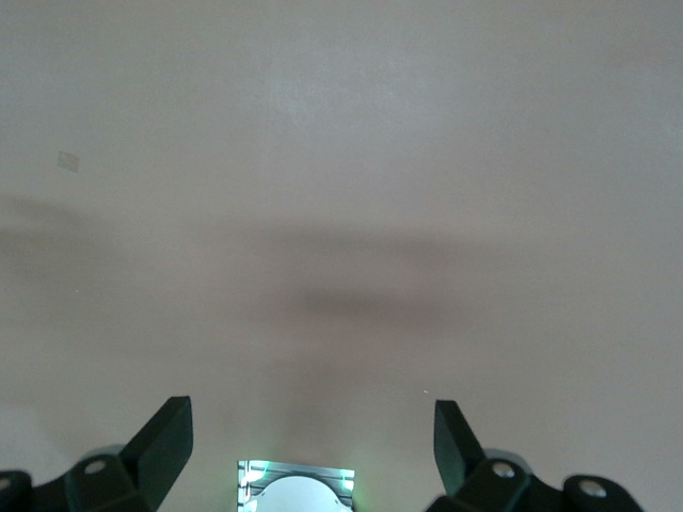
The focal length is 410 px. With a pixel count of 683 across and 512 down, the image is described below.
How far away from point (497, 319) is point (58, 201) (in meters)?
0.67

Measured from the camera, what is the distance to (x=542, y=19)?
510mm

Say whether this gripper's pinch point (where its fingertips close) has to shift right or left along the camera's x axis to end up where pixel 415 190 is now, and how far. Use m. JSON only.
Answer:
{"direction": "right", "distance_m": 0.109}

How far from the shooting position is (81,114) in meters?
0.56

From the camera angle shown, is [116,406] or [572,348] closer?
[572,348]

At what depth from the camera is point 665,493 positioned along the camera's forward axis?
2.232ft

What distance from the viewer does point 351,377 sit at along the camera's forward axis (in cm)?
64.8

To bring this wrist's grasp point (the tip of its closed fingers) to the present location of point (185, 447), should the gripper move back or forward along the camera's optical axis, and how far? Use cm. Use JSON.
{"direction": "back", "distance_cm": 1.9}

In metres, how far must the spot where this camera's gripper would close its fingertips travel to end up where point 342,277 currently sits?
0.44

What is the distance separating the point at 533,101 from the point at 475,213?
161 millimetres

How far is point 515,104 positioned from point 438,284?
26.4cm

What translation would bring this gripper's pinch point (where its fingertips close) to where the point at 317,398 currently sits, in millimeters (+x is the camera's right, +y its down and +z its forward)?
(-32, 166, 496)

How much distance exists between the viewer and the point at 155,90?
0.55m

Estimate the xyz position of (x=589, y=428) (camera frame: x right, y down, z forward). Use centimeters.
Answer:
(39.3, 27.4, 65.6)

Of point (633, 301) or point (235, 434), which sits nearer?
point (633, 301)

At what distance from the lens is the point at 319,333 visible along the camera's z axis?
0.63m

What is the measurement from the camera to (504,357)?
63.0 centimetres

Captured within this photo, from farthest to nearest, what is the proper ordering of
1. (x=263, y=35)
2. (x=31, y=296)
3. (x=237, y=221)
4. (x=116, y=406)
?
(x=116, y=406), (x=31, y=296), (x=237, y=221), (x=263, y=35)

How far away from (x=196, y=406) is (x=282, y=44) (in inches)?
22.19

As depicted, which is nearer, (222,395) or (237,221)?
(237,221)

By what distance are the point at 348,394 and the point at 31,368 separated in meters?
0.52

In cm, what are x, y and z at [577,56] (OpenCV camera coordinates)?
(29.7, -25.6, 51.9)

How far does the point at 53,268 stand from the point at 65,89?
261 millimetres

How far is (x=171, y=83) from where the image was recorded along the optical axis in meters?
0.55

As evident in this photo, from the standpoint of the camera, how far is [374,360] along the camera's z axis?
0.64 meters

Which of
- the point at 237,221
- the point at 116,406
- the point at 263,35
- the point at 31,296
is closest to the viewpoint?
the point at 263,35

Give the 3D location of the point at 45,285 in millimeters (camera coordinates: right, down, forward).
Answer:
(-459, 43, 628)
